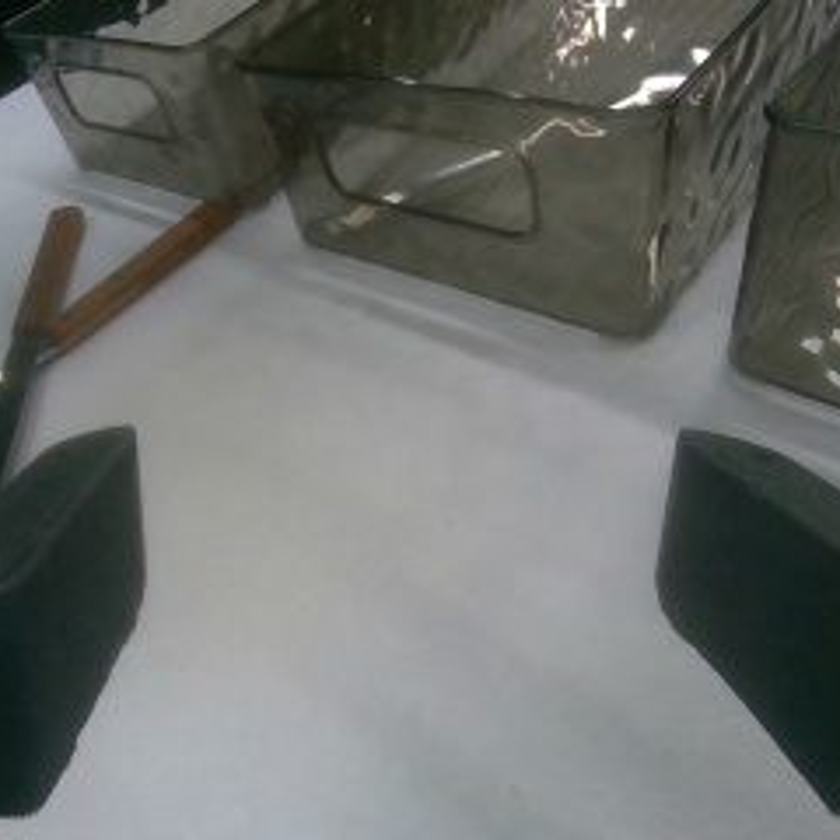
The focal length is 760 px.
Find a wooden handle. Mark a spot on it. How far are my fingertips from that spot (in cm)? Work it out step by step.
Where the fingertips would meet: pixel (391, 464), depth ≈ 11.2 cm
Wooden handle: pixel (204, 222), depth ≈ 33.2 cm
Forward = object depth - fingertip depth = 33.2 - 11.2 = 22.0 cm
Right of the fingertips ≈ -6.4 cm
Down from the fingertips ≈ -9.3 cm
Distance = √(forward² + right² + down²) = √(22.0² + (-6.4)² + (-9.3)²) = 24.7 cm
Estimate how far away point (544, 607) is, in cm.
18.6
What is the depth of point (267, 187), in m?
0.341
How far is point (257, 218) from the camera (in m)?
0.338
